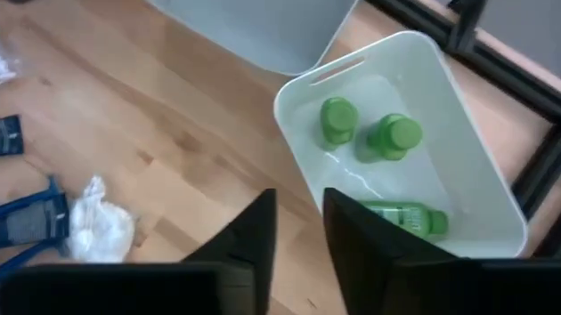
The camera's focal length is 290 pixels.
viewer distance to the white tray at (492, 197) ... 23.9 centimeters
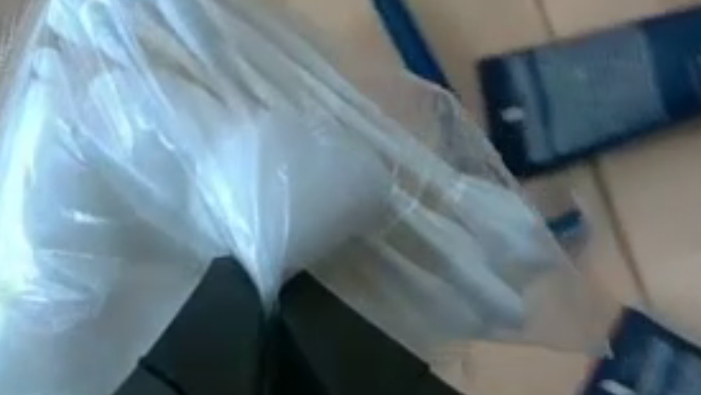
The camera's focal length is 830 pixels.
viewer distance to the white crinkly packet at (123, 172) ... 11.4 centimeters
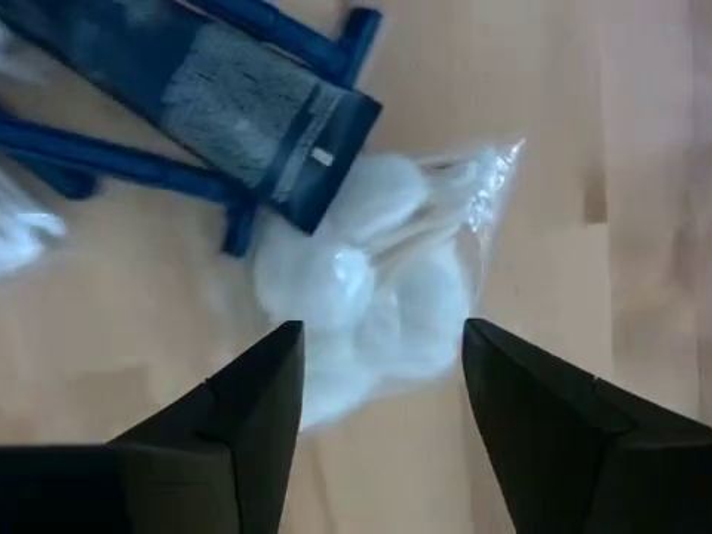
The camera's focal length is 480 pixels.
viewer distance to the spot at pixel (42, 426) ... 17.0 centimeters
